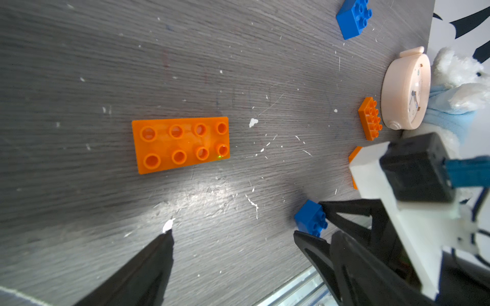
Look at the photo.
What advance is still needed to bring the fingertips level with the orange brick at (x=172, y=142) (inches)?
1.6 inches

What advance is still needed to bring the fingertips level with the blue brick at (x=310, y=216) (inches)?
3.3 inches

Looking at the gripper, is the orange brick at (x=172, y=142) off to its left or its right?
Left

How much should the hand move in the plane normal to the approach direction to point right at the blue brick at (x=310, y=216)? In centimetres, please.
Right by 7.4 centimetres; down by 7.1 centimetres

